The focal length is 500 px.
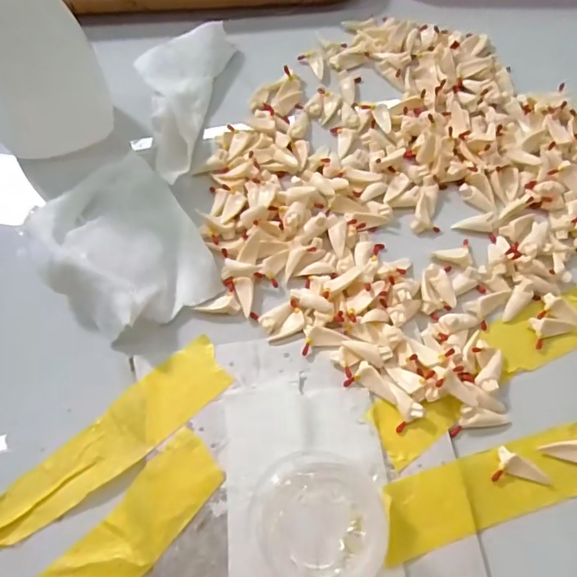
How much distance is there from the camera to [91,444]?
0.504 feet

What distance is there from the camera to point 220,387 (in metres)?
0.159

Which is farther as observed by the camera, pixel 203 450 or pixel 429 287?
pixel 429 287

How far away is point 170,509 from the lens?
0.473 ft

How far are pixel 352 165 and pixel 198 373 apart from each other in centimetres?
9.9

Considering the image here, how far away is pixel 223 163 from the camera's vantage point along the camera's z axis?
0.640 feet

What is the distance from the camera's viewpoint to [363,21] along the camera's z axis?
0.230 metres

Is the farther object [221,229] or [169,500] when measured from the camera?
[221,229]

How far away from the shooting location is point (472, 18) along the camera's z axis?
0.244 m

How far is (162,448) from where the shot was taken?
0.151 metres

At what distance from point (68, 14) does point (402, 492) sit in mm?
187

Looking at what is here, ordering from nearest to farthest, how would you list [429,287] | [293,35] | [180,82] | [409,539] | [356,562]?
[356,562] < [409,539] < [429,287] < [180,82] < [293,35]

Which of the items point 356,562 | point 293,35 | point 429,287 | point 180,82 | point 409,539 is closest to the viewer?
point 356,562

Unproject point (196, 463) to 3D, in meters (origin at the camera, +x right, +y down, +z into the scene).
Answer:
(-0.027, 0.052, 0.149)

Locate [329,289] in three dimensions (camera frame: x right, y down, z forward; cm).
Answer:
(1.4, 0.0, 16.8)

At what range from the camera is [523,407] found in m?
0.163

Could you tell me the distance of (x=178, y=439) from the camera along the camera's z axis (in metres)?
0.152

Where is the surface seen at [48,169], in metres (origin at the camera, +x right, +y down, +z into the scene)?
(-0.095, -0.047, 0.198)

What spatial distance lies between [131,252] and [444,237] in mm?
113

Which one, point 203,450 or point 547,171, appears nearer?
point 203,450

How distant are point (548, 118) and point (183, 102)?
148 mm

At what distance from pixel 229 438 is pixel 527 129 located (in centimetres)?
16.8

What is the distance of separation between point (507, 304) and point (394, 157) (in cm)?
7.0
